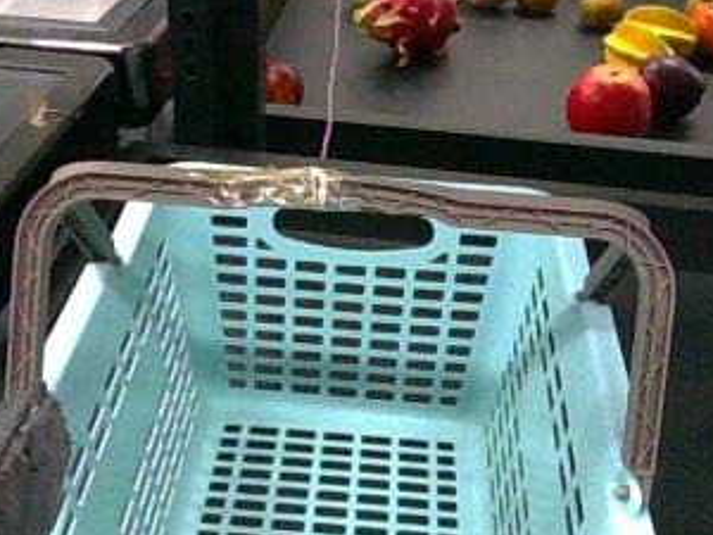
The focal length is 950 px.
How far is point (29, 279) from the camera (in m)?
0.419
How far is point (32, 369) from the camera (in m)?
0.421
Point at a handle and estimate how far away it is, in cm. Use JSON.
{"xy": [319, 189], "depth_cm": 40.4}
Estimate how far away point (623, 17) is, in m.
1.402
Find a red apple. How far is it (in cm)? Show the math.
Position in the image: (609, 101)
Endpoints: (566, 99), (652, 99)
Apparent size = 652 − 566 = 86 px
Actual size ≈ 9.6 cm
Depth = focal length × actual size ÷ apparent size = 950 × 9.6 ÷ 86 = 106.0 cm
